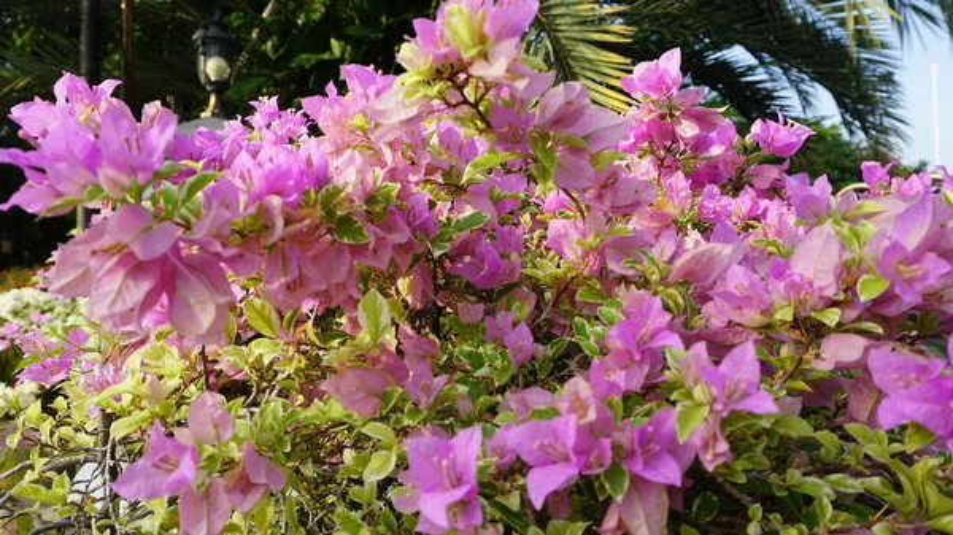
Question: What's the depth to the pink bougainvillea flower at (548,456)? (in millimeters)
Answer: I'd estimate 626 millimeters.

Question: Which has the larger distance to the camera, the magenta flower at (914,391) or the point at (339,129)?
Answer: The point at (339,129), I'd say.

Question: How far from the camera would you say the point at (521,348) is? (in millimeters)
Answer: That's 783 millimeters.

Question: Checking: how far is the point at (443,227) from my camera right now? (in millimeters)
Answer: I'd estimate 784 millimeters.

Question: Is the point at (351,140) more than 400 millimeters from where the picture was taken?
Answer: yes

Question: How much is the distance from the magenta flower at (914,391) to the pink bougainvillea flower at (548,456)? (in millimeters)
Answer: I get 183 millimeters.

